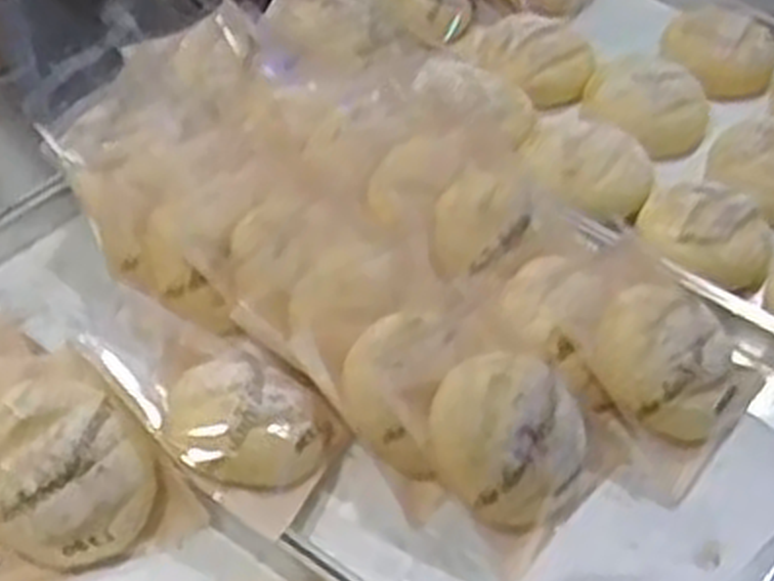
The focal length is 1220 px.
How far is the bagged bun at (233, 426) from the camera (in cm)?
73.4
